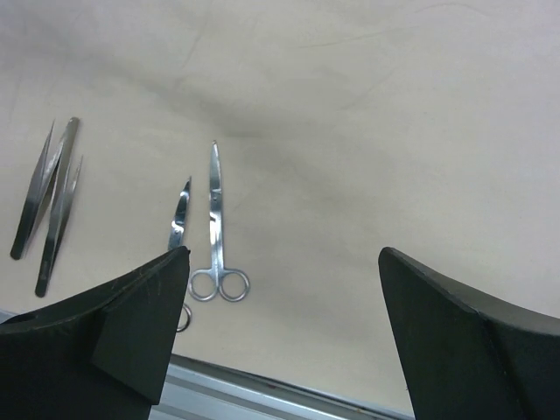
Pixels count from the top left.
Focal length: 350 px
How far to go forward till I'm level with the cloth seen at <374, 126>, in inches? 6 in
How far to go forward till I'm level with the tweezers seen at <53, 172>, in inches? 5 in
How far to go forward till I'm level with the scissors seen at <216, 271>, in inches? 3 in
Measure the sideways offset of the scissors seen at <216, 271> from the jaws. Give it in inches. left: 2 in
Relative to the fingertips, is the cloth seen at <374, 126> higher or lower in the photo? higher
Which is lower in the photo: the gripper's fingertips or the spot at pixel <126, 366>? the spot at pixel <126, 366>
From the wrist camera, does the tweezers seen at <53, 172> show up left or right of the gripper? left
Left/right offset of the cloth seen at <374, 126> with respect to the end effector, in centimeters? right: 7 cm
